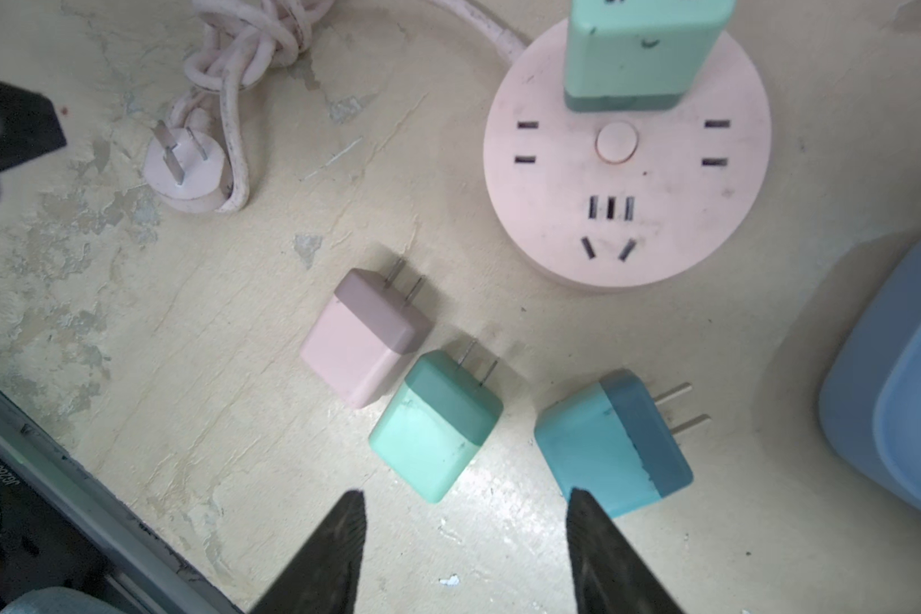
**Question:** Which way must the camera pan, left or right, for the teal-and-blue charger block at pixel 606,443 to arrive at the middle of the frame?
**Answer:** Right.

**Question:** Was the camera aimed too far left to have the green plug at pixel 648,19 centred?
**Answer:** Yes.

**Question:** If the pink charger block at pixel 369,330 were stacked directly on top of the green plug at pixel 648,19, which way would the pink charger block at pixel 369,330 have to shift sideways in the image: right or left?
**Answer:** Right.

**Question:** To get the round pink power strip at pixel 622,194 more centred, should the arm rotate the camera a bit right?
**Answer:** Yes.

**Question:** Going to the teal-and-blue charger block at pixel 606,443 after the pink charger block at pixel 369,330, would the gripper head right or left?
**Answer:** Right.

**Question:** First claim: the teal-and-blue charger block at pixel 606,443 is not nearer the camera than the green plug at pixel 648,19. Second claim: the green plug at pixel 648,19 is not nearer the camera than the teal-and-blue charger block at pixel 606,443. Which is mistaken, the second claim or the first claim?
**Answer:** The second claim.

